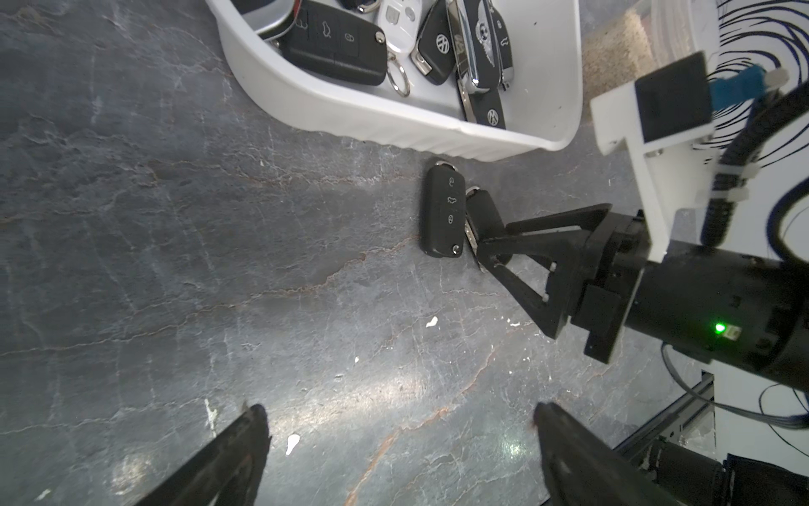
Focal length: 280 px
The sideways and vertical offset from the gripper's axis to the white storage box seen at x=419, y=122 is 9 millimeters right and 80 millimeters up.
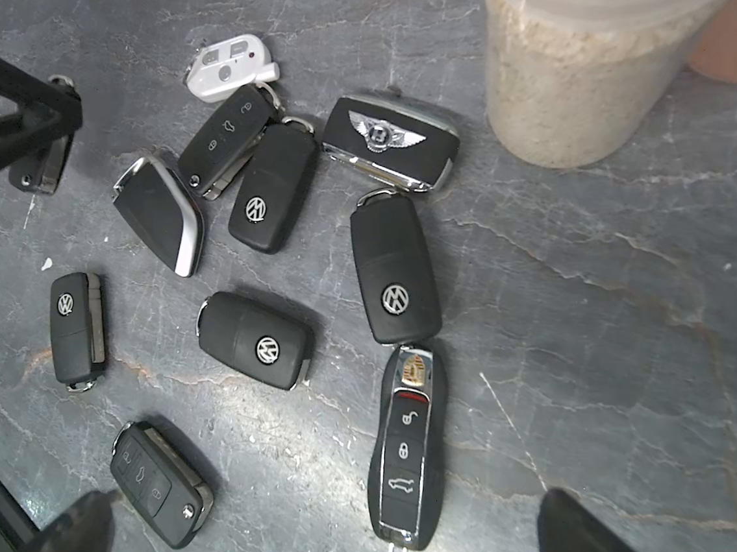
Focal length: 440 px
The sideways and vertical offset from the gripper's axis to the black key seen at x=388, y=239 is 27 millimeters right and 3 millimeters up.
